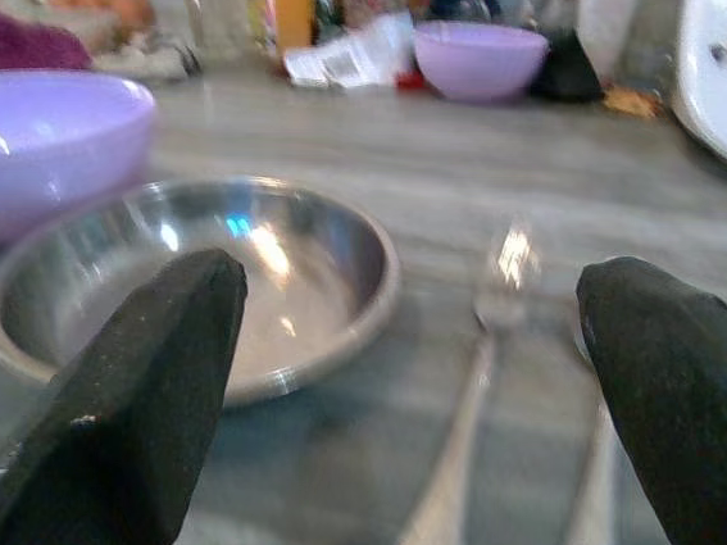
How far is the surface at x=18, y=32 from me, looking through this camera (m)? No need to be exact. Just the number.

0.48

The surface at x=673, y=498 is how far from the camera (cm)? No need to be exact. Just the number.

7

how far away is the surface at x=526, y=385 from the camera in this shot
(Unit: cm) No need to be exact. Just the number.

19

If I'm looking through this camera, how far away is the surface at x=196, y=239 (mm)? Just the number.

253

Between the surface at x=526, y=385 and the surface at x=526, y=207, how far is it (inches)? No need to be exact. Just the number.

6

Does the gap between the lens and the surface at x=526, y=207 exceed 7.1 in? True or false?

true

